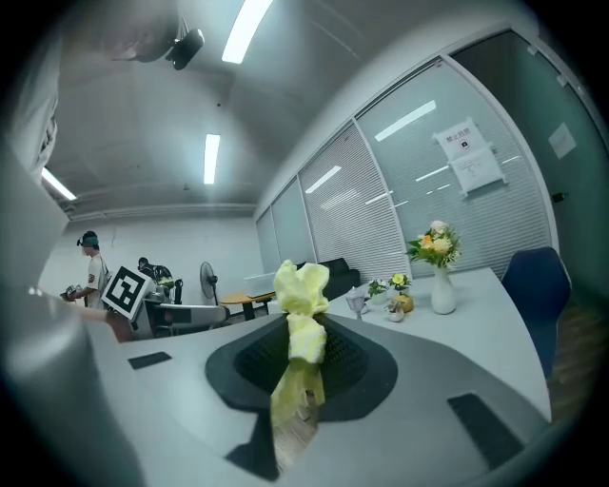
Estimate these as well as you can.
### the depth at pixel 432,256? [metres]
Looking through the camera, pixel 432,256 is about 0.41 meters away.

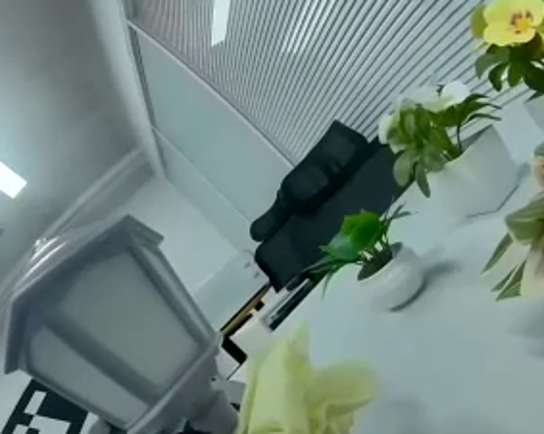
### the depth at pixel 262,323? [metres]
Looking through the camera, pixel 262,323 is about 1.03 meters away.

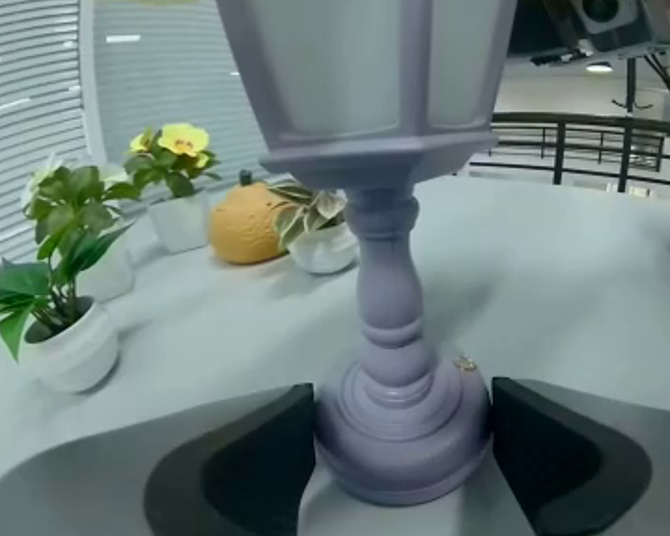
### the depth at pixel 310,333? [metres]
Looking through the camera, pixel 310,333 is about 0.18 meters away.

